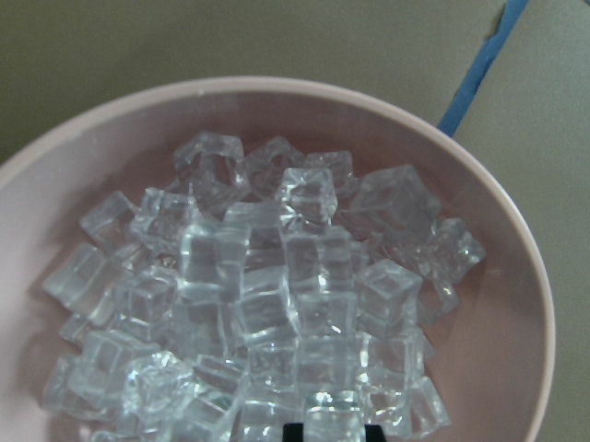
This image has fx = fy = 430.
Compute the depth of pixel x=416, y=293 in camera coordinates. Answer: 0.170m
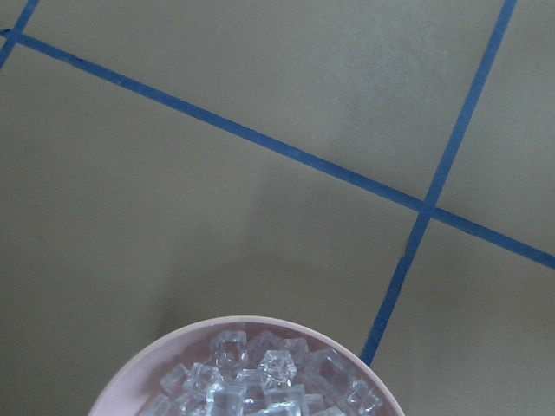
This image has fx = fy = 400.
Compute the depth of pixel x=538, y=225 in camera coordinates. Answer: 0.330m
